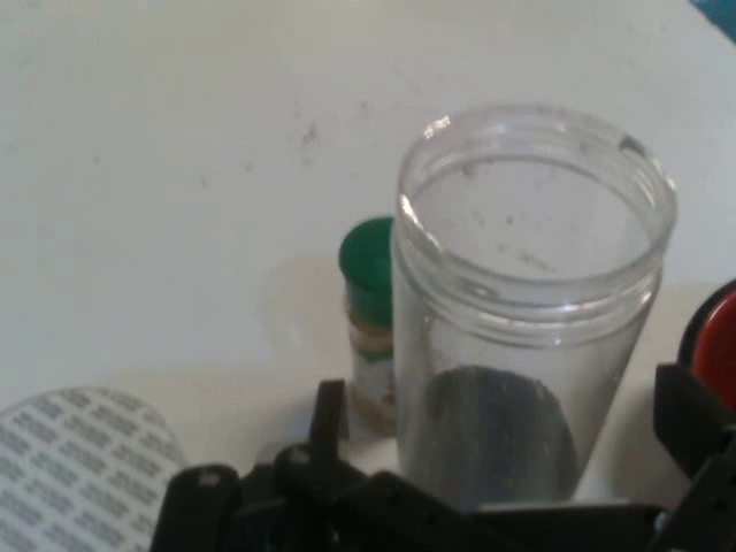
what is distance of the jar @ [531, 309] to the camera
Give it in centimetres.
14.3 centimetres, roughly.

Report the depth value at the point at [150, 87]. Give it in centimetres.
Somewhere near 48.9 centimetres.

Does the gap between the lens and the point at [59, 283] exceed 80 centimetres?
No

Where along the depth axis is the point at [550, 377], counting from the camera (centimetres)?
Roughly 16.1 centimetres.

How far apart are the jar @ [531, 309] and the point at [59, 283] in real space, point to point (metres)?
That's roughly 0.301 metres.

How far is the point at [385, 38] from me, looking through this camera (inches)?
The camera is 20.8 inches from the point at [385, 38].

